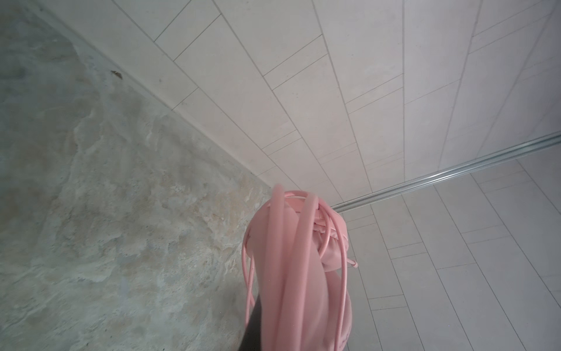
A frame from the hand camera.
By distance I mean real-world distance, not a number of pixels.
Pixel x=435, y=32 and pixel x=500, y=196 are 69.0 centimetres apart.
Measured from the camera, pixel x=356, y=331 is 77.9 centimetres away.
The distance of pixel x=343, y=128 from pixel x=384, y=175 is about 36.7 centimetres.
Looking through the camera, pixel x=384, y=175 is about 79.8 centimetres away.
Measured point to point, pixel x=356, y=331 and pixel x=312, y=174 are 61.0 centimetres apart.
